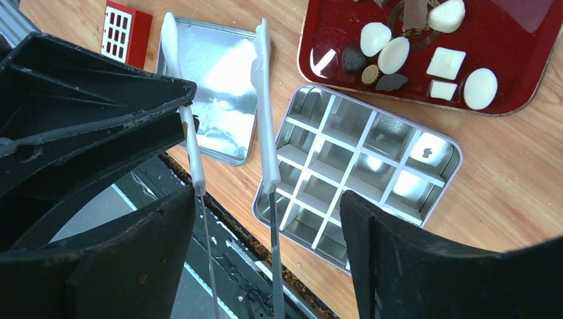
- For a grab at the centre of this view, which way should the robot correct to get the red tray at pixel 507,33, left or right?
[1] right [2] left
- 1
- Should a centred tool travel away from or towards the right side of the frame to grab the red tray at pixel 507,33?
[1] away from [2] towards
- 2
